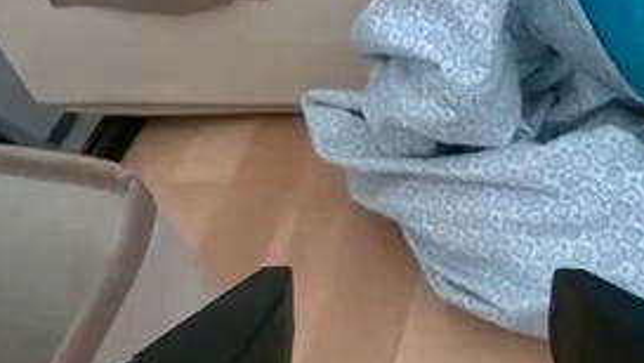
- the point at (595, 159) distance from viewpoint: 31cm.
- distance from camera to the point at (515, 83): 34cm.
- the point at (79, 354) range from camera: 17cm.
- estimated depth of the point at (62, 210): 22cm.
